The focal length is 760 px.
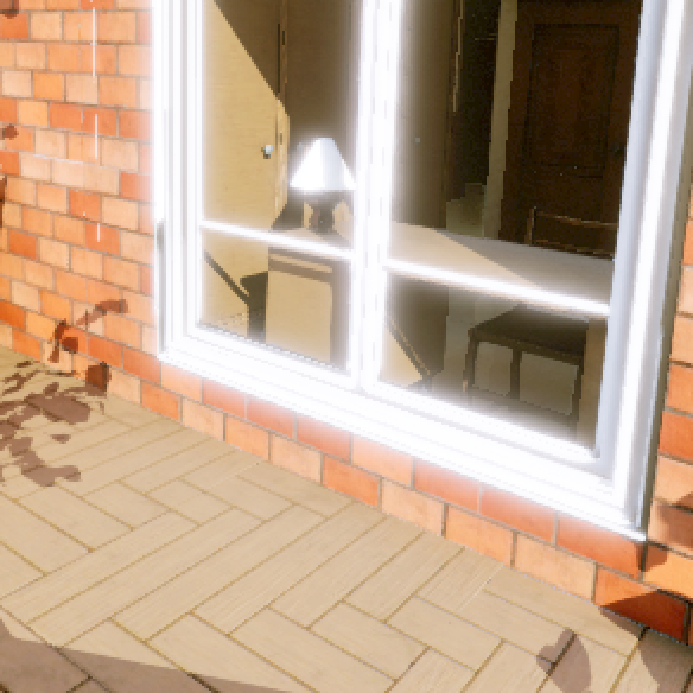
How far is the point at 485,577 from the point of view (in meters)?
2.33

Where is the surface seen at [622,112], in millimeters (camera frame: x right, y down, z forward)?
(2140, -1809, 5495)

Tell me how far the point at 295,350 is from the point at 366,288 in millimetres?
605

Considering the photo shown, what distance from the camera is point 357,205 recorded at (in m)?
2.45

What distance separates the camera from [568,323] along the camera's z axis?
118 inches

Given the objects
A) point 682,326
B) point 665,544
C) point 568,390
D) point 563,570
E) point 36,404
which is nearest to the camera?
point 682,326

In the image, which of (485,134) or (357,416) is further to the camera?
(485,134)

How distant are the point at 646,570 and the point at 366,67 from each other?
1661mm

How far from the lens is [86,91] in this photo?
3.14m

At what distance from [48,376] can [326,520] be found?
5.71 ft

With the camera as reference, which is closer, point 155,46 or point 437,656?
point 437,656

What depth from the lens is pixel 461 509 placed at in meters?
2.44

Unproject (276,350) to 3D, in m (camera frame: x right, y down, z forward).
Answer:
(-0.25, -0.01, 2.85)

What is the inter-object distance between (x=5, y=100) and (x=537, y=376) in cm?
287

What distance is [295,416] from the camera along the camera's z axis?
2.81 m

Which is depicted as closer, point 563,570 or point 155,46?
point 563,570

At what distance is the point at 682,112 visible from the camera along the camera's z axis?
1706 millimetres

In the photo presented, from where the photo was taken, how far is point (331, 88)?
3.61 metres

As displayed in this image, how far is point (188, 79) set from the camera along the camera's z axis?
280 cm

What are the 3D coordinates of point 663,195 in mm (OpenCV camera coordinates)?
(789, -377, 1789)

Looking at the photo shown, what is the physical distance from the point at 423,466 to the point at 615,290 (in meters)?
0.87

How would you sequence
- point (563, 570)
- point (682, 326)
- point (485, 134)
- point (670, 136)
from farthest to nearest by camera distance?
1. point (485, 134)
2. point (563, 570)
3. point (682, 326)
4. point (670, 136)

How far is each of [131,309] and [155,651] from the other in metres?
1.58
